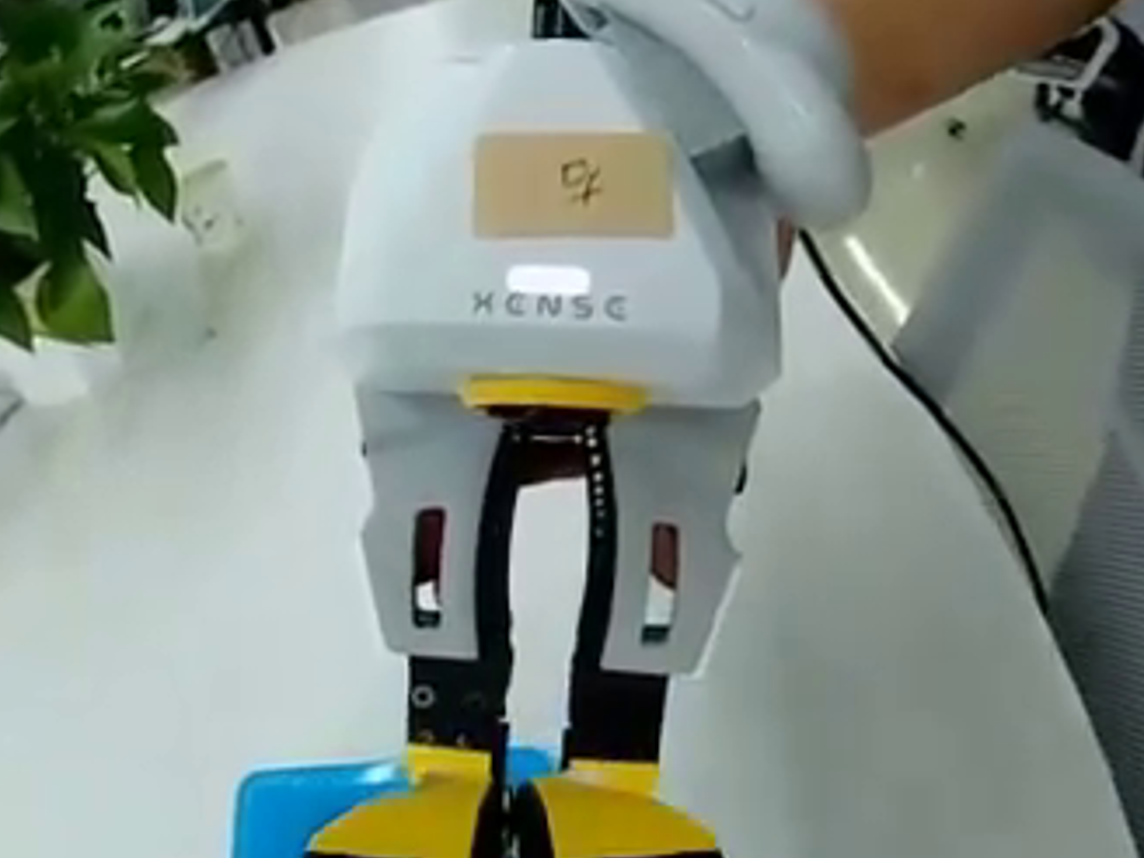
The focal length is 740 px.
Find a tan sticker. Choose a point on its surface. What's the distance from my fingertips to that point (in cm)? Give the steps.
Where the fingertips would meet: pixel (529, 789), depth ≈ 11.6 cm
Tan sticker: pixel (598, 183), depth ≈ 9.0 cm
Forward = object depth − fingertip depth = 9.0 − 11.6 = -2.6 cm
Right of the fingertips ≈ 0.8 cm
Down from the fingertips ≈ -9.2 cm
Total distance = √(forward² + right² + down²) = √((-2.6)² + 0.8² + (-9.2)²) = 9.6 cm
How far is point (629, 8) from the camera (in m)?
0.09
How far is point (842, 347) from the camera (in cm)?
40.7
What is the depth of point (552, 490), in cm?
38.4
